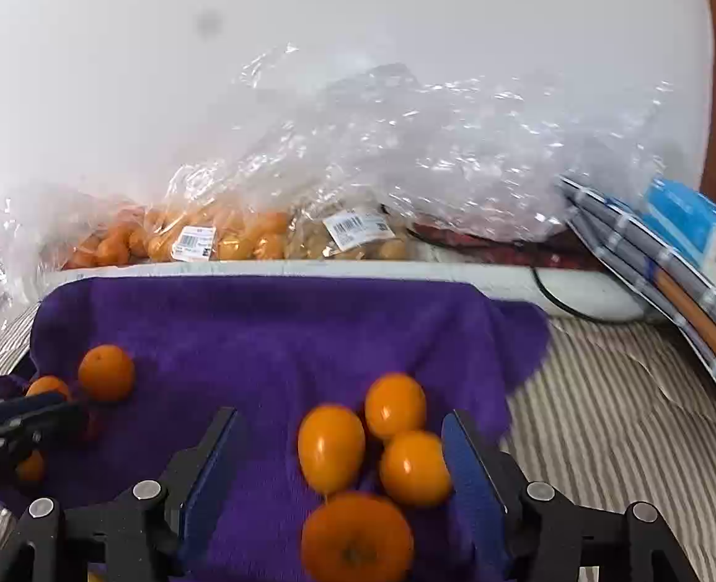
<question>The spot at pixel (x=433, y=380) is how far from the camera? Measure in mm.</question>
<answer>210 millimeters.</answer>
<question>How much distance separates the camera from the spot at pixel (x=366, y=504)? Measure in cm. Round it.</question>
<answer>12 centimeters.</answer>
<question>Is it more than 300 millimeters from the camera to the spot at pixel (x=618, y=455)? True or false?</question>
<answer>False.</answer>
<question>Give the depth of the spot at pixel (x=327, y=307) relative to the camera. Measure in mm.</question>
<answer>257 millimeters.</answer>
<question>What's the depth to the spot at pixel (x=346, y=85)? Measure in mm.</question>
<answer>351 millimeters.</answer>
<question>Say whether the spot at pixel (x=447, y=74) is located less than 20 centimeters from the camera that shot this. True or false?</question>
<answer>False.</answer>
